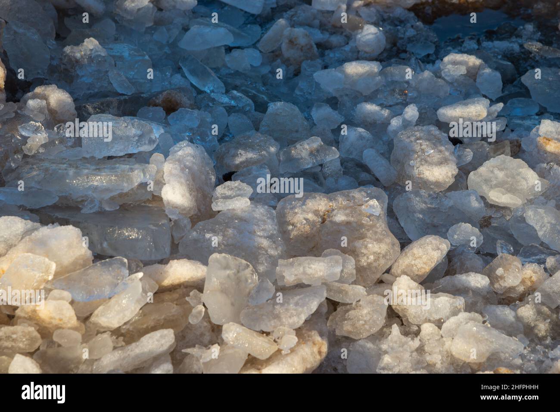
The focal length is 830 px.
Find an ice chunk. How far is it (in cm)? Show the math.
Location: (83, 178)
Opposite edges: (6, 177), (153, 180)
Span in pixels = √((153 - 6)² + (180 - 177)²) = 147 px
Physical span ≈ 12.3 cm
Distance from the camera = focal length · physical span / span in pixels = 830 · 12.3 / 147 = 69.4 cm
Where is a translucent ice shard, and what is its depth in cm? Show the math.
Location: (341, 227)
Opposite edges: (276, 210), (399, 247)
Span in pixels = √((399 - 276)² + (247 - 210)²) = 128 px
Physical span ≈ 10.8 cm
Distance from the camera = focal length · physical span / span in pixels = 830 · 10.8 / 128 = 70.0 cm
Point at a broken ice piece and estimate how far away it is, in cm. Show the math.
Location: (284, 309)
Opposite edges: (243, 323), (326, 294)
Span in pixels = √((326 - 243)² + (323 - 294)²) = 88 px
Physical span ≈ 6.4 cm
Distance from the camera = focal length · physical span / span in pixels = 830 · 6.4 / 88 = 60.4 cm
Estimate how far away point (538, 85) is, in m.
0.914
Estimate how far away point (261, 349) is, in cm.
57.9
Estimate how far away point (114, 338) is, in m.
0.590
